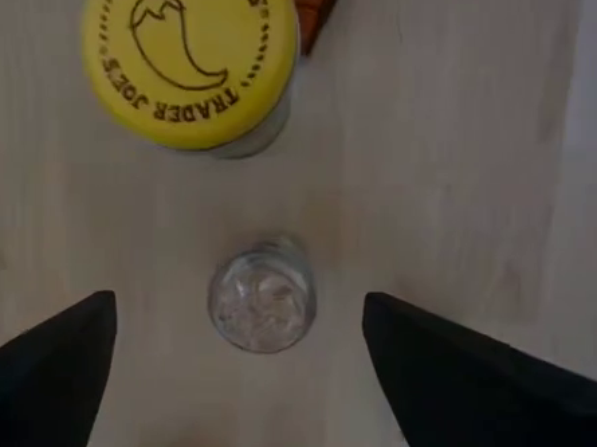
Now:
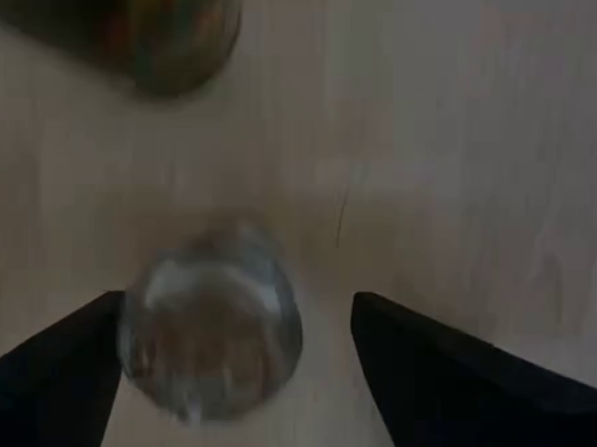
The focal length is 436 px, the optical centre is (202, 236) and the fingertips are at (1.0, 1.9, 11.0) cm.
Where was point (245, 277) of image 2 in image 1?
[288, 268]
